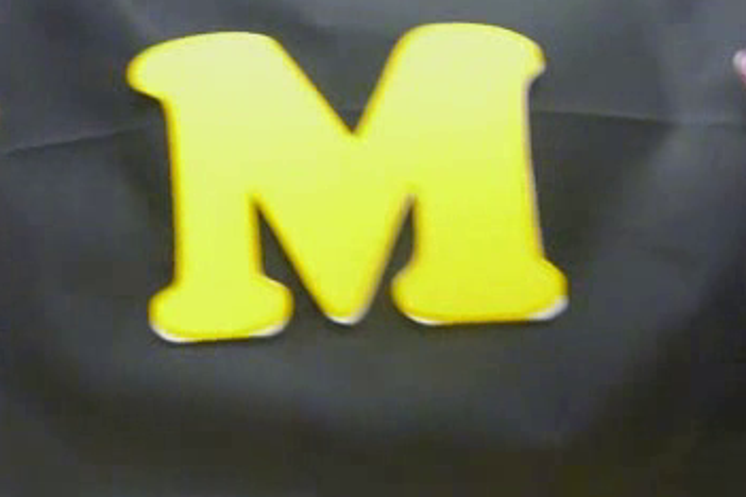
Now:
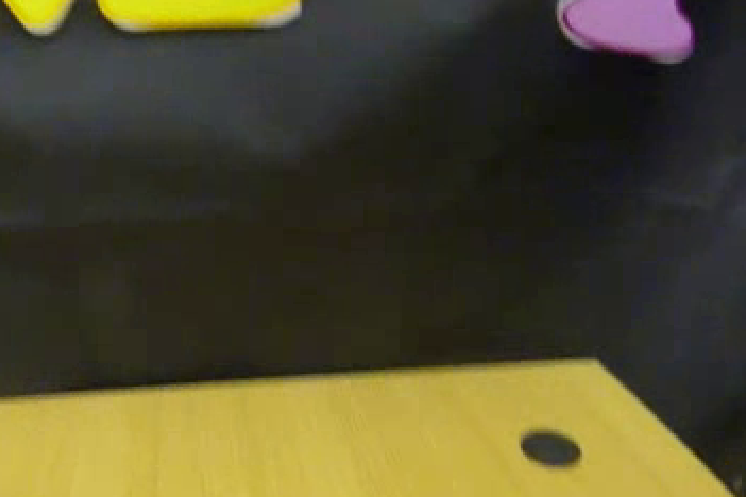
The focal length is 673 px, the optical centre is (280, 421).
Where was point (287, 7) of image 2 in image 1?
[555, 301]
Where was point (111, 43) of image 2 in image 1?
[403, 332]
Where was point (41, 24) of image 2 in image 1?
[344, 314]
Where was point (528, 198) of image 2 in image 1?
[732, 448]
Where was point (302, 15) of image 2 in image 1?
[567, 308]
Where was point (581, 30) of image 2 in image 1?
out of view
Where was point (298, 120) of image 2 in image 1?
[561, 403]
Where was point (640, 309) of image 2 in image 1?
out of view
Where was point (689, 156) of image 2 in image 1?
out of view
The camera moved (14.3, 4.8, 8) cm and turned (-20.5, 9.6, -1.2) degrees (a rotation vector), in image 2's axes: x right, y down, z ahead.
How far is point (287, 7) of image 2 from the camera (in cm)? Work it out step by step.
Match in image 1: (555, 301)
Lens distortion: too large to triangulate
Depth ≈ 41.2 cm
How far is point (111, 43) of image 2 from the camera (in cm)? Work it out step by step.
Match in image 1: (403, 332)
Lens distortion: too large to triangulate
Depth ≈ 40.8 cm
